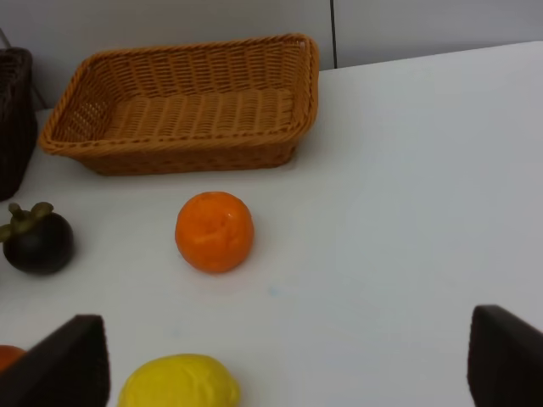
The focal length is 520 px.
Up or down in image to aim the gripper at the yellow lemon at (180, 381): down
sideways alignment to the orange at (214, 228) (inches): 2 to the left
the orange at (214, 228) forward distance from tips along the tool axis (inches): 12
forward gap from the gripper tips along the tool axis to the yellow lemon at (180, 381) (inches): 7
